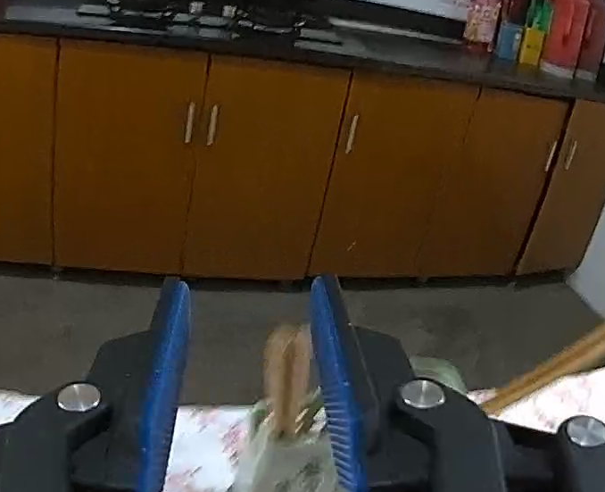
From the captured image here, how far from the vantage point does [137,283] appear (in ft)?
5.286

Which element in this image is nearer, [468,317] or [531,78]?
[531,78]

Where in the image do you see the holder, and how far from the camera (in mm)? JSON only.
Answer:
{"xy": [289, 485], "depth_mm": 319}

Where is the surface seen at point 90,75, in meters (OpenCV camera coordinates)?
(-0.514, -0.405, 1.219)

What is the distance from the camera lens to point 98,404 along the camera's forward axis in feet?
0.271

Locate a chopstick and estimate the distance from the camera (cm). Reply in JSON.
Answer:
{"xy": [566, 364], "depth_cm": 27.1}

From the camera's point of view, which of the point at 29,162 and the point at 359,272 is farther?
the point at 359,272

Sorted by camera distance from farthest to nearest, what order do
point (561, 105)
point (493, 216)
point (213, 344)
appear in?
point (493, 216) → point (561, 105) → point (213, 344)

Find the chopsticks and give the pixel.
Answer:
(286, 382)

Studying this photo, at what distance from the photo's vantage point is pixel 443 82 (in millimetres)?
1473

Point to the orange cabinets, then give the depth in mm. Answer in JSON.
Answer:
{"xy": [120, 145], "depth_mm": 1337}

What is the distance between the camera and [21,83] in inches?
46.46

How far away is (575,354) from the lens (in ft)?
0.878

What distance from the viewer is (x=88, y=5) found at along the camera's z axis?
1.327 m

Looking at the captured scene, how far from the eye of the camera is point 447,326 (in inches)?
68.71

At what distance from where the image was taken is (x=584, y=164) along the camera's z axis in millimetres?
1770

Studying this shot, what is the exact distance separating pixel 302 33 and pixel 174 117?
462 mm

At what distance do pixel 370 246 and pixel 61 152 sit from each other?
0.958 metres

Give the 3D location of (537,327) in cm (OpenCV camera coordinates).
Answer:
(82.8, 30.9, 181.4)

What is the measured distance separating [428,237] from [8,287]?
130.2 centimetres

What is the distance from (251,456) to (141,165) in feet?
3.860
